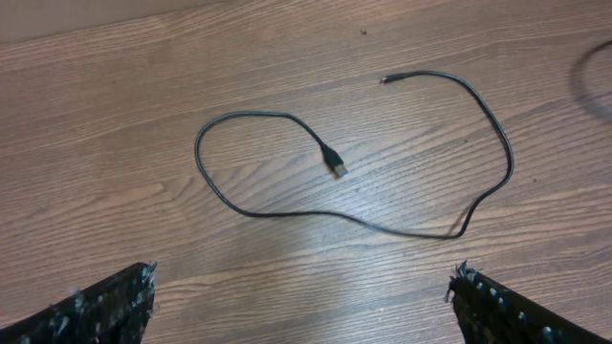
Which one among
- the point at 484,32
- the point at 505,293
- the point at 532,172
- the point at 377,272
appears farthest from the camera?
the point at 484,32

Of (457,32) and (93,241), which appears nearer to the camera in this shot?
(93,241)

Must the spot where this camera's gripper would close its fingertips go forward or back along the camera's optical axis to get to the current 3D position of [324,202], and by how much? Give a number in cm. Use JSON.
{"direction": "forward", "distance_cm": 29.7}

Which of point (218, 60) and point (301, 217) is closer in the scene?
point (301, 217)

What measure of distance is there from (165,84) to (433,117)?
0.372 m

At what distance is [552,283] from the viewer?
0.366m

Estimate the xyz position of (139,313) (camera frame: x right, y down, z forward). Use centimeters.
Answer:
(-4.8, 4.0, 8.8)

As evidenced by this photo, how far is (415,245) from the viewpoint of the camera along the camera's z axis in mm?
379

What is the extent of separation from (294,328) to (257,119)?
0.866 feet

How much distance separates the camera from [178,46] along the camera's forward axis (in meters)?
0.448

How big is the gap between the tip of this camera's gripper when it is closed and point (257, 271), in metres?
0.297

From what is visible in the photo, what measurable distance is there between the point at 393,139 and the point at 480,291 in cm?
34.5

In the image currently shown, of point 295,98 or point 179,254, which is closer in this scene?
point 179,254

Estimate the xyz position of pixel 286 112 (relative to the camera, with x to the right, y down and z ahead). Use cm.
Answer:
(-2.8, -8.2, 42.2)

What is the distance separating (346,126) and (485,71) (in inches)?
8.42

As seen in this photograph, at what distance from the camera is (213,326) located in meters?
0.360

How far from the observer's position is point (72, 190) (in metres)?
0.399

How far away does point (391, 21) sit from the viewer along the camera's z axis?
453 mm

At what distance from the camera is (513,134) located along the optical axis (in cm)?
41.0

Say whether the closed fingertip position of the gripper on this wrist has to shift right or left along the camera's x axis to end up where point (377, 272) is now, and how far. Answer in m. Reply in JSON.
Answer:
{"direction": "right", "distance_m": 0.085}

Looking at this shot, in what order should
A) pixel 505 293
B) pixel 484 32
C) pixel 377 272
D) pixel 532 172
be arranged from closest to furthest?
pixel 505 293
pixel 377 272
pixel 532 172
pixel 484 32

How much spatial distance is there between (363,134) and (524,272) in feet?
0.842

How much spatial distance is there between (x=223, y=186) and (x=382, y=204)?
0.669ft

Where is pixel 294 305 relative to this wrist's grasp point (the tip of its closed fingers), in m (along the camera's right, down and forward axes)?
(-0.014, 0.122, 0.269)

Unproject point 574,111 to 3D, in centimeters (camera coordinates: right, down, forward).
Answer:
(36.2, -8.3, 41.6)

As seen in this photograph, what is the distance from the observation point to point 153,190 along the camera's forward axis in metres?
0.398

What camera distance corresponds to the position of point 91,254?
38.0 cm
